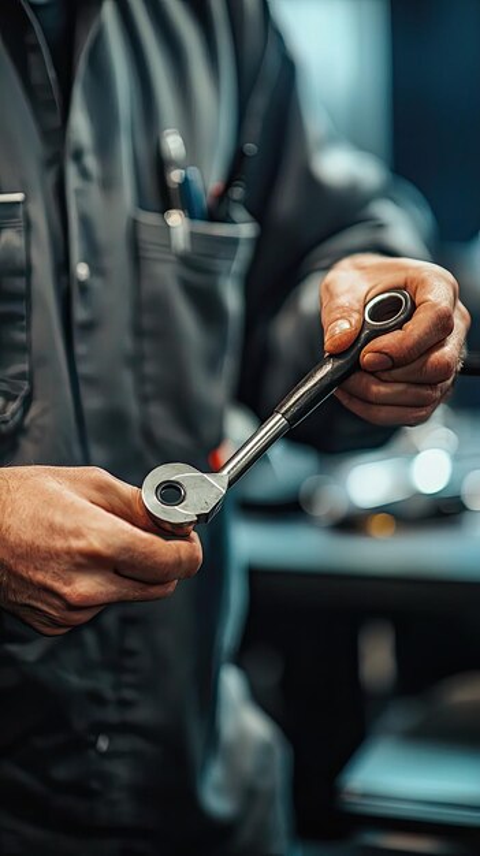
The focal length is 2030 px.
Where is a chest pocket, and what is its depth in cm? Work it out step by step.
Position in the image: (188, 327)
Opposite edges: (179, 453), (196, 220)
Apparent size = sqrt((196 - 179)^2 + (453 - 220)^2) = 234 px
True size: about 17.4 cm
Depth = focal length * true size / apparent size = 2030 * 17.4 / 234 = 150.9 cm
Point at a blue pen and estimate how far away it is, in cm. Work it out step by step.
Position in the image: (193, 194)
Opposite edges: (190, 167), (197, 219)
Apparent size = sqrt((197 - 190)^2 + (219 - 167)^2) = 52 px
True size: about 3.9 cm
Depth = focal length * true size / apparent size = 2030 * 3.9 / 52 = 152.2 cm
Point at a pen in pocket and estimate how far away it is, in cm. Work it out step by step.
Position in the image: (181, 178)
Opposite edges: (166, 130), (196, 219)
Apparent size = sqrt((196 - 166)^2 + (219 - 130)^2) = 94 px
True size: about 7.0 cm
Depth = focal length * true size / apparent size = 2030 * 7.0 / 94 = 151.2 cm
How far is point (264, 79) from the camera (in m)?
1.635
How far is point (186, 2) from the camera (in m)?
1.559
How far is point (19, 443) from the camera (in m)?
1.433
